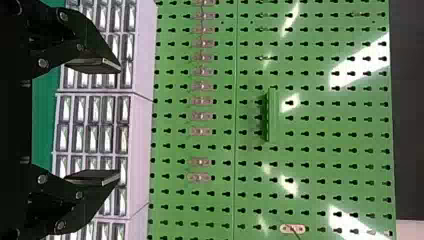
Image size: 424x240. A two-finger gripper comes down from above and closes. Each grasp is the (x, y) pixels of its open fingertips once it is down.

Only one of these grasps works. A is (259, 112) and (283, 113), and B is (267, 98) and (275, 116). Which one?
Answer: A

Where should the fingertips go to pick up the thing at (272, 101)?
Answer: [[263, 116], [280, 116]]

